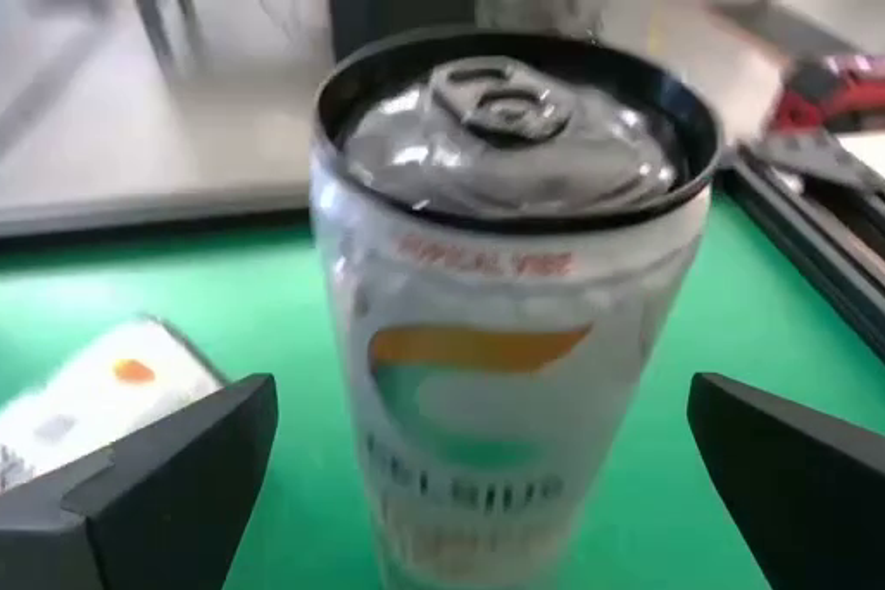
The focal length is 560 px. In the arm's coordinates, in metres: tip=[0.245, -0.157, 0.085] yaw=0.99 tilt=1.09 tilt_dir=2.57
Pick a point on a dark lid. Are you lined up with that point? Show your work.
Dark lid: pixel (506, 131)
Spot straight below the gripper: (498, 406)
Offset right in the picture ≈ -0.001 m
Offset up in the picture ≈ 0.018 m
Picture right, in the arm's axes = (cos(yaw), sin(yaw)) = (cos(0.99), sin(0.99)) = (0.549, 0.836)
Picture up, in the arm's axes = (-sin(yaw), cos(yaw)) = (-0.836, 0.549)
Move = offset right × picture right + offset up × picture up = -0.001 × (0.549, 0.836) + 0.018 × (-0.836, 0.549) = (-0.016, 0.009) m
Goal = tip + move = (0.245, -0.157) + (-0.016, 0.009) = (0.229, -0.148) m
Distance to move = √((-0.016)² + 0.009²) = 0.018 m
Lined up (within 0.02 m)? 0.018 < 0.02, so yes
